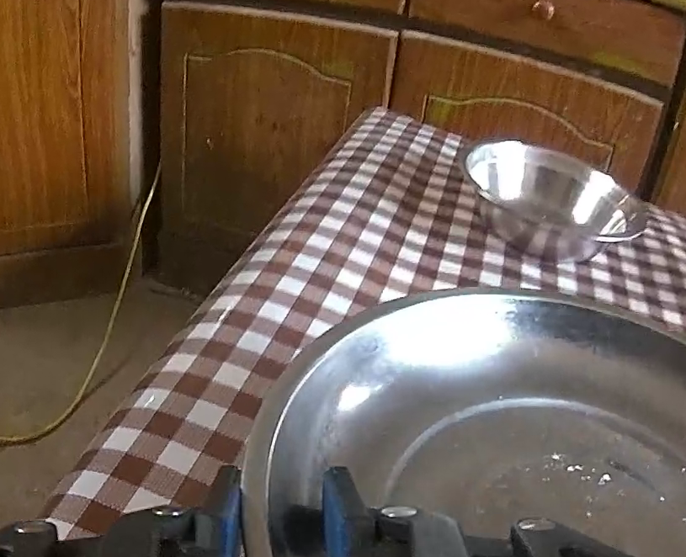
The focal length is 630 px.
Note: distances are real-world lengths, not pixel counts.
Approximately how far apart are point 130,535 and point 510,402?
0.15 m

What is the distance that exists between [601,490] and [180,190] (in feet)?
3.09

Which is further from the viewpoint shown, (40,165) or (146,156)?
(146,156)

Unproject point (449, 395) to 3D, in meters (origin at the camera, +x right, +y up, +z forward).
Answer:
(0.036, -0.039, 0.205)

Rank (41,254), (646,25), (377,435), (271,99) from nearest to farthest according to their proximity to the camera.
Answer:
(377,435) → (646,25) → (271,99) → (41,254)

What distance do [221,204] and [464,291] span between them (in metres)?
0.84

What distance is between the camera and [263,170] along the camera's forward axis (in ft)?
3.14

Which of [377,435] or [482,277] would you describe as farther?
[482,277]

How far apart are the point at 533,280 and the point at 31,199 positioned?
0.82m

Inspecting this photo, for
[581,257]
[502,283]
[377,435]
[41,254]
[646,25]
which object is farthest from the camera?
[41,254]

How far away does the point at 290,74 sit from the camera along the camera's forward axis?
2.837 feet

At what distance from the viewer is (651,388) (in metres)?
0.21

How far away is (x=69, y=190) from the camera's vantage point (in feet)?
3.15

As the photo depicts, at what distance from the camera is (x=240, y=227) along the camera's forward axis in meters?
1.02

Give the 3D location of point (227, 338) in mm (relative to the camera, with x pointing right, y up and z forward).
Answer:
(-63, -33, 336)

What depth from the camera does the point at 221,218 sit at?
1.02 m

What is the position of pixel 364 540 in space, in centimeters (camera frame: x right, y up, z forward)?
(0.4, -4.4, 10.0)

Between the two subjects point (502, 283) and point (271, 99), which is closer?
point (502, 283)

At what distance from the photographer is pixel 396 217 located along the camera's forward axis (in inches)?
19.59

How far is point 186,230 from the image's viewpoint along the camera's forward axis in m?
1.06

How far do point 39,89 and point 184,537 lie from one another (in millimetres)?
929

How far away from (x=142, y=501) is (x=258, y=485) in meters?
0.13

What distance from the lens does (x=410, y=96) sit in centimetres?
83.5
